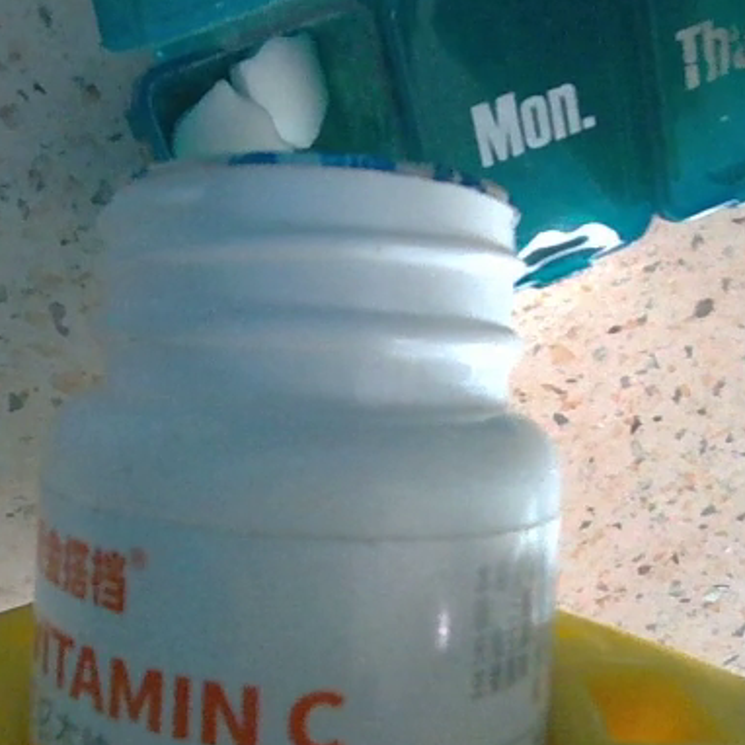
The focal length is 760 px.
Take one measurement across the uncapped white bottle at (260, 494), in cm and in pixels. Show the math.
True size ≈ 3.8 cm
Opposite edges: (42, 486), (558, 505)
Apparent size = √((558 - 42)² + (505 - 486)²) = 516 px
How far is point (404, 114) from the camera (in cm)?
8.8
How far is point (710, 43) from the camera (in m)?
0.09
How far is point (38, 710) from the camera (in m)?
0.06
